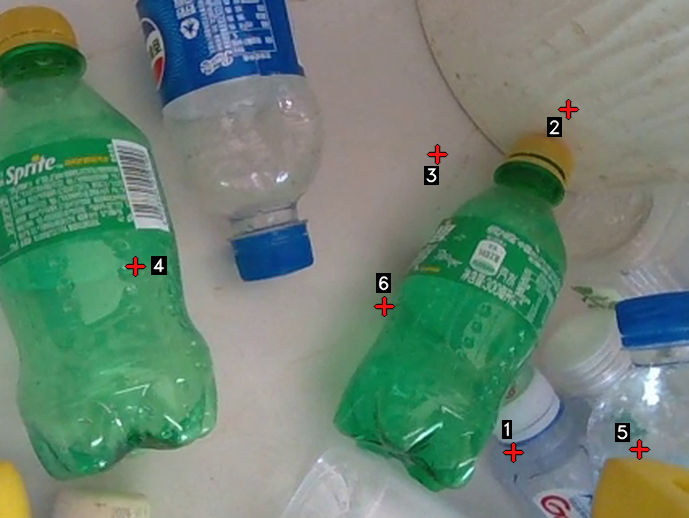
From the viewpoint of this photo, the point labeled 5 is 0.268m away.
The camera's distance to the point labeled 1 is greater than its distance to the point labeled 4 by 0.070m.
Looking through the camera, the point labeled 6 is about 0.290m away.
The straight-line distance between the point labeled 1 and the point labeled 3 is 0.143m.
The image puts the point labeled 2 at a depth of 0.284m.
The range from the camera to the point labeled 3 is 0.317m.
